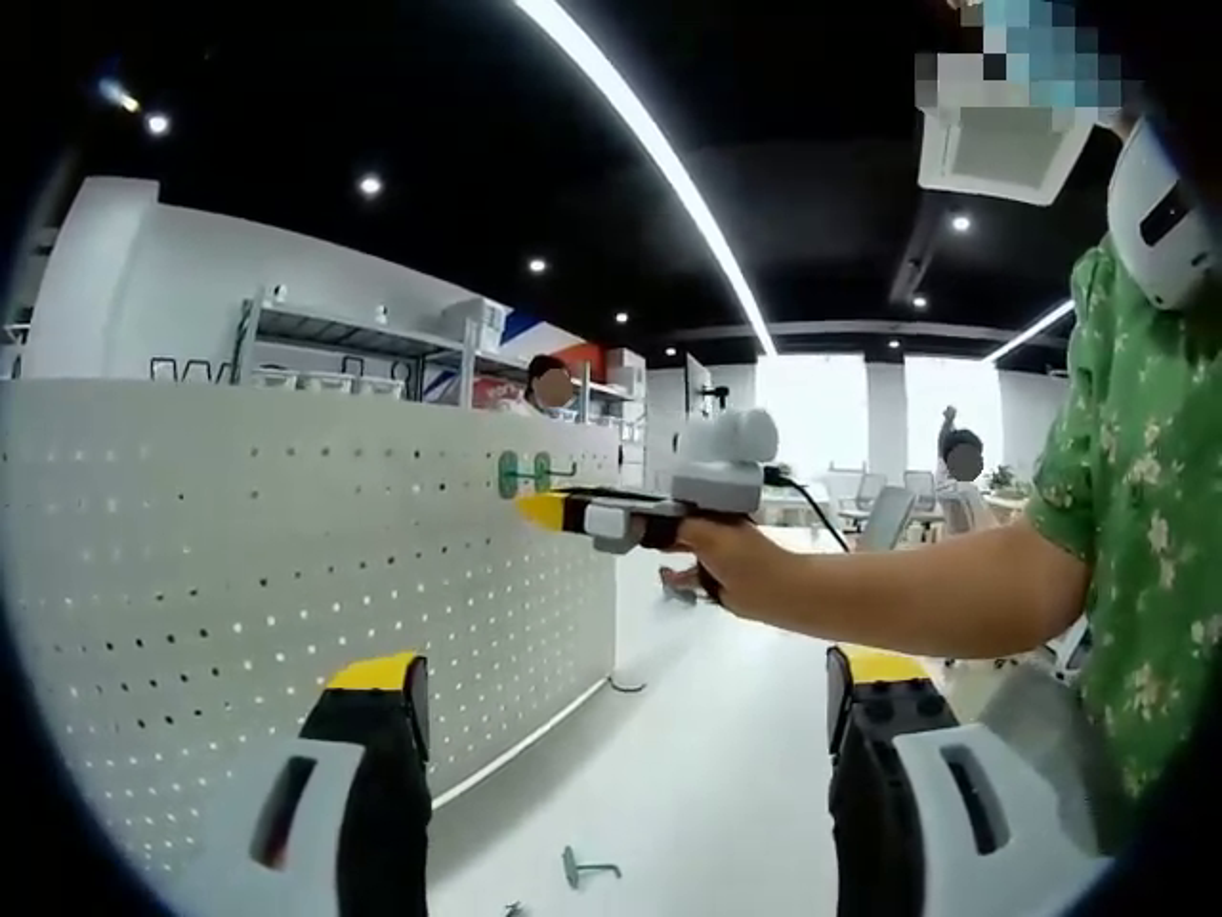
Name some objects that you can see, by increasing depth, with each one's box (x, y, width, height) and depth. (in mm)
1. grey office chair: [857, 487, 58, 65]; 946 mm
2. grey metal shelf: [233, 300, 399, 120]; 1748 mm
3. grey office chair: [903, 470, 35, 42]; 3850 mm
4. grey office chair: [838, 472, 48, 59]; 4434 mm

